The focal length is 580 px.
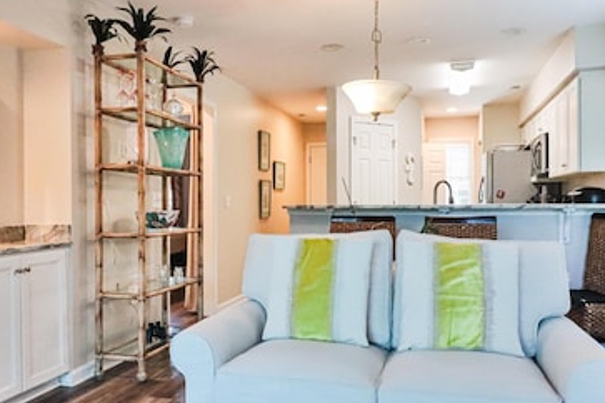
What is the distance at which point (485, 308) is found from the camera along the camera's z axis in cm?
233

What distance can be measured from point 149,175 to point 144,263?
819 millimetres

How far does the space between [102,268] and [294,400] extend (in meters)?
2.21

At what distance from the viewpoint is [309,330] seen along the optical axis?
242 centimetres

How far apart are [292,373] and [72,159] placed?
221cm

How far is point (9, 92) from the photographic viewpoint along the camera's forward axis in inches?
136

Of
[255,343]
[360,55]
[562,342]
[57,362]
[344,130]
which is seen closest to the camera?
[562,342]

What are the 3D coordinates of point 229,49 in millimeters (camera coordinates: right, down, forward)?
(-627, -1287, 4936)

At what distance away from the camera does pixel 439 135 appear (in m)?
8.99

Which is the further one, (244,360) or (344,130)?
(344,130)

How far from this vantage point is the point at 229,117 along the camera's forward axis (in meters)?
5.96

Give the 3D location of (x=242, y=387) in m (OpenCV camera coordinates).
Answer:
(-0.21, 0.65, 1.98)

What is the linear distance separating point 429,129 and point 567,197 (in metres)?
3.95

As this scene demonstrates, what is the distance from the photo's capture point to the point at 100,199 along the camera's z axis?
3.65m

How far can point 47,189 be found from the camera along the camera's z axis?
3.49 metres

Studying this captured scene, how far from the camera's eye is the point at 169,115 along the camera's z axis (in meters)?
3.93

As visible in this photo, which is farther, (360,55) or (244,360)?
(360,55)

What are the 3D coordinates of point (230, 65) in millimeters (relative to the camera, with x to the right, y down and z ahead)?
(-683, -1276, 5492)

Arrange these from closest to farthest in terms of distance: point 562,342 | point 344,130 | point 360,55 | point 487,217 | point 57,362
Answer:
point 562,342 < point 57,362 < point 487,217 < point 360,55 < point 344,130

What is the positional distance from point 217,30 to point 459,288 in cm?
294

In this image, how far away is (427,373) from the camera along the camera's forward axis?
196 cm

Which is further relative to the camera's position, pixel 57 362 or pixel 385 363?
pixel 57 362

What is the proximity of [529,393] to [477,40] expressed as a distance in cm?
373
